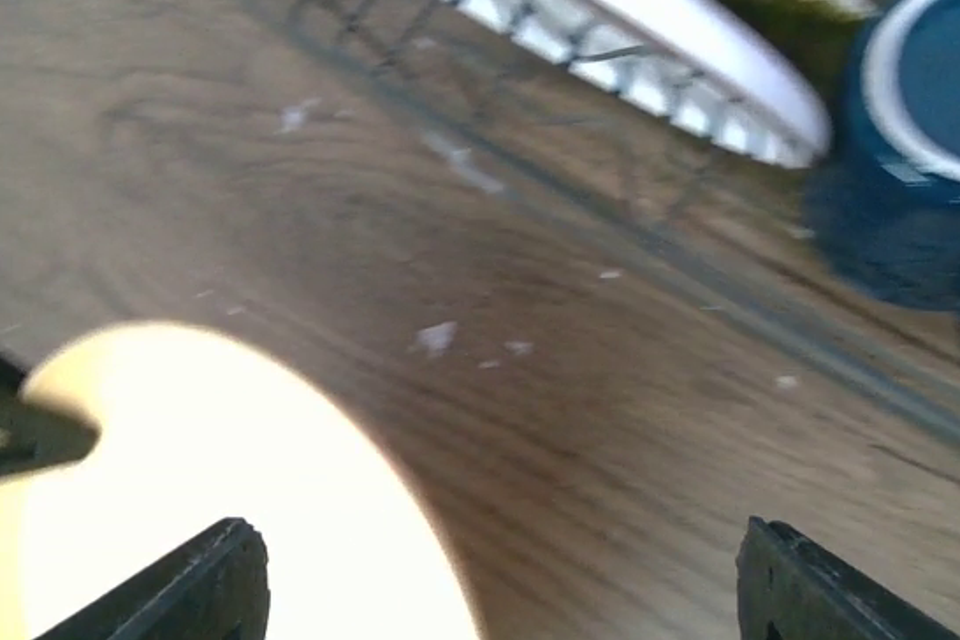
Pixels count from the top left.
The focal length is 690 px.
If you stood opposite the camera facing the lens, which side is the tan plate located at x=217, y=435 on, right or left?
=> Right.
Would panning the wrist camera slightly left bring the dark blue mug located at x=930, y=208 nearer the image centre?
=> No.
